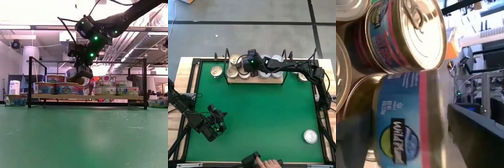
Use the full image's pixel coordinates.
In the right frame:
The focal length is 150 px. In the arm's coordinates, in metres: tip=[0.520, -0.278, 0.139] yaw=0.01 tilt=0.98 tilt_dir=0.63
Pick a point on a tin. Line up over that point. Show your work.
Tin: at (402, 118)
Spot straight below the gripper: (367, 109)
Gap right in the picture ≈ -0.021 m (as if seen from straight overhead; perspective puts the point's pixel right of the landing spot)
Gap up in the picture ≈ -0.004 m
Picture right, in the arm's axes = (cos(yaw), sin(yaw)) = (cos(0.01), sin(0.01)) = (1.000, 0.010)
Picture up, in the arm's axes = (-sin(yaw), cos(yaw)) = (-0.010, 1.000)
Move = gap right · picture right + gap up · picture up = -0.021 · (1.000, 0.010) + (-0.004) · (-0.010, 1.000) = (-0.021, -0.004) m
Goal = tip + move = (0.520, -0.278) + (-0.021, -0.004) = (0.499, -0.282) m
Distance to move = √((-0.021)² + (-0.004)²) = 0.021 m
Lined up already (within 0.02 m)? 0.021 ≥ 0.02, so no
